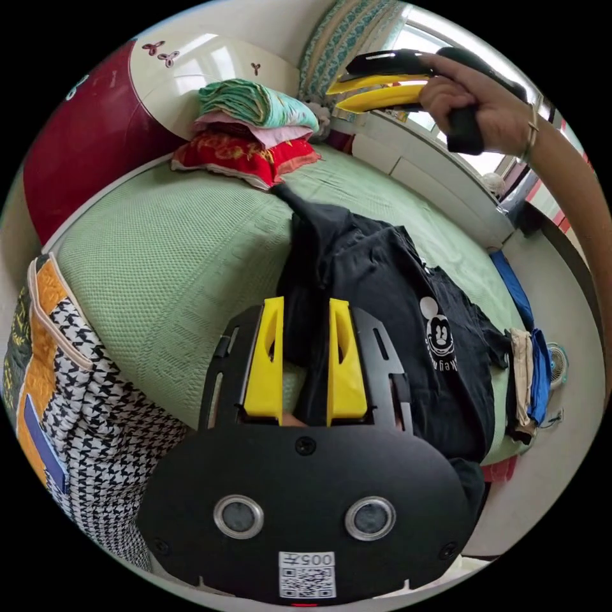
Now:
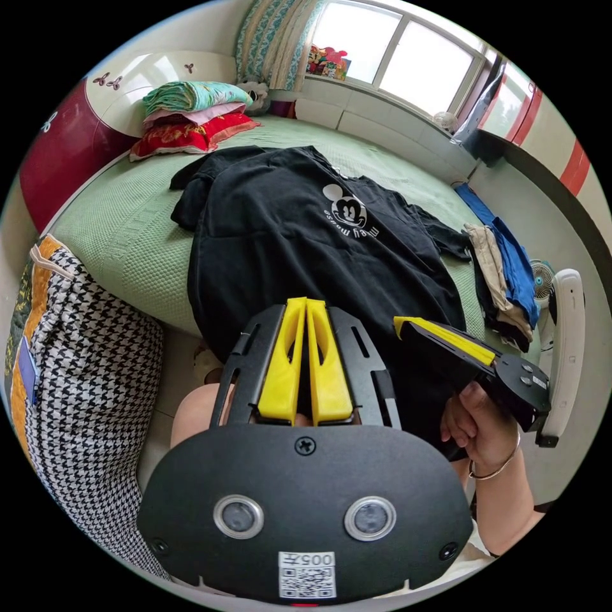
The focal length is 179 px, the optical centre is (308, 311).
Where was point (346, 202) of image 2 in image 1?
[439, 321]
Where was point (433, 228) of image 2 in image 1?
[488, 334]
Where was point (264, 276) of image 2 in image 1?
hidden
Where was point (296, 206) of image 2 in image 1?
[405, 338]
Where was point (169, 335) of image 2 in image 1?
hidden
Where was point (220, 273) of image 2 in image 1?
hidden
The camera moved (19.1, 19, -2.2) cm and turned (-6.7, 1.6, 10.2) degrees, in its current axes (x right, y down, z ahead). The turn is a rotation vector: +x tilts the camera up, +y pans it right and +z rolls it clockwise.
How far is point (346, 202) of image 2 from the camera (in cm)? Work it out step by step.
In image 1: (439, 321)
Lens distortion: too large to triangulate
Estimated depth ≈ 36.9 cm
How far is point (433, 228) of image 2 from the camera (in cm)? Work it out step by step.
In image 1: (488, 334)
Lens distortion: too large to triangulate
Estimated depth ≈ 47.0 cm
